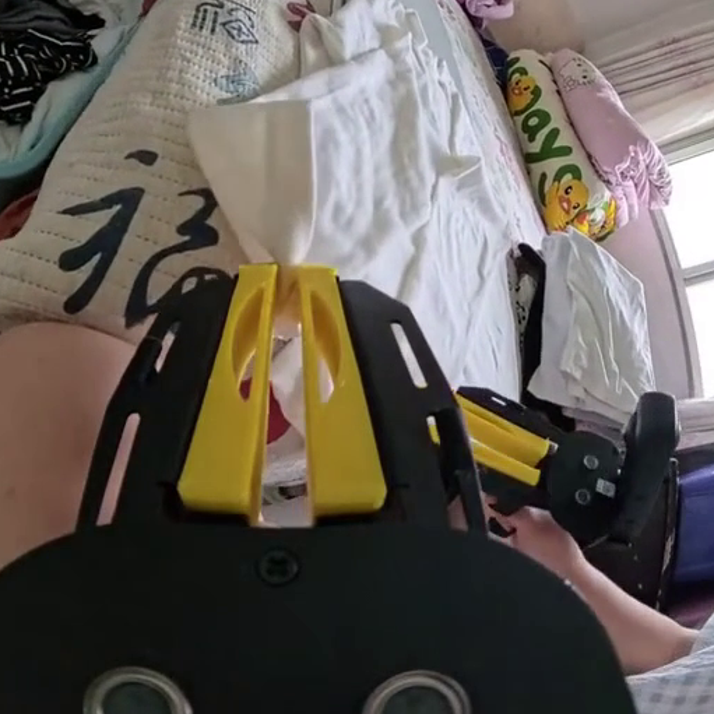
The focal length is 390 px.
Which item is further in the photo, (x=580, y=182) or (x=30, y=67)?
(x=580, y=182)

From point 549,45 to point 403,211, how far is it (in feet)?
8.26

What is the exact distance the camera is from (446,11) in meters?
1.12

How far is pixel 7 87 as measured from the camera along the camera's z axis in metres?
0.28

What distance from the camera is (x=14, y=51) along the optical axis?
0.914ft

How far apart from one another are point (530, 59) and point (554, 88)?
25.3 cm

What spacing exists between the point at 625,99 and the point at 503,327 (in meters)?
2.09

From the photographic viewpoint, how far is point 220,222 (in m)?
0.21

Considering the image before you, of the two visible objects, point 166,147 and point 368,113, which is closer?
point 166,147

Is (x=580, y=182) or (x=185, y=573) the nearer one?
(x=185, y=573)

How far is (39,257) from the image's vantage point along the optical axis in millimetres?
152

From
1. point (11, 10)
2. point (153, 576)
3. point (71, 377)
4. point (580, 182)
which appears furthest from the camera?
point (580, 182)

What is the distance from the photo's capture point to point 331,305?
4.17 inches

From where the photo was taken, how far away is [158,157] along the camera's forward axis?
0.19 meters

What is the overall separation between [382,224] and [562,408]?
24.98 inches

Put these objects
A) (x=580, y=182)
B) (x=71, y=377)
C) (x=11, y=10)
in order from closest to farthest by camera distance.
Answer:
(x=71, y=377), (x=11, y=10), (x=580, y=182)

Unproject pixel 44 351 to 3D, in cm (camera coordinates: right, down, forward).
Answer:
(-14.0, 0.5, 14.2)

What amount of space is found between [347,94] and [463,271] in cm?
28.1

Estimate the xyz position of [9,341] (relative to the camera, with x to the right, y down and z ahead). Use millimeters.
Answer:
(-161, 3, 138)

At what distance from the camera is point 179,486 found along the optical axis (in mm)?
65

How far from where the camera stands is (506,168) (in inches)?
41.96

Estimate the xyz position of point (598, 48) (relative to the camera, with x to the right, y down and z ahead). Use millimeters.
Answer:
(1673, -1789, 1738)

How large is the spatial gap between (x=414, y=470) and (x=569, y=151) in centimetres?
179.9
